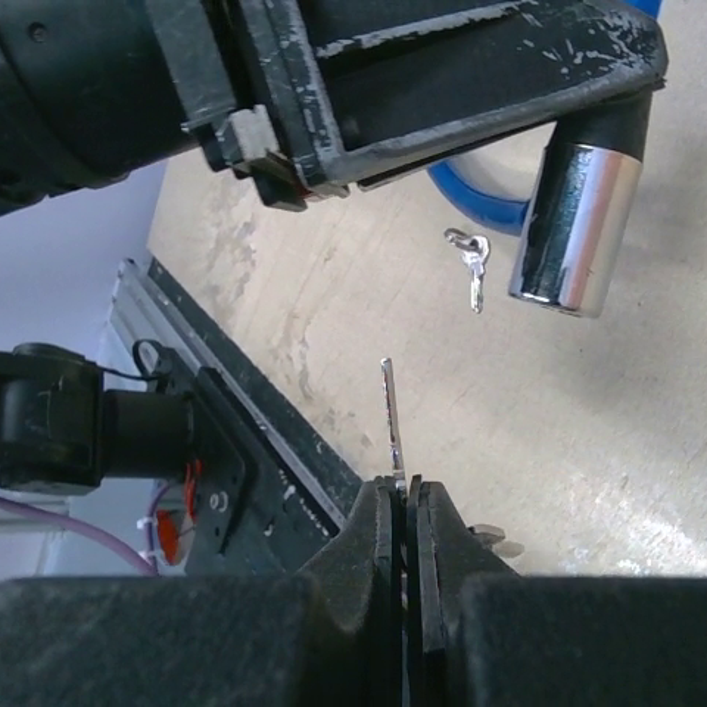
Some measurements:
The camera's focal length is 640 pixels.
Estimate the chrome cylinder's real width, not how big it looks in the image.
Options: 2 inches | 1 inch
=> 1 inch
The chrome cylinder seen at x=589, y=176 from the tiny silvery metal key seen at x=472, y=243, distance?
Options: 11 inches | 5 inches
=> 5 inches
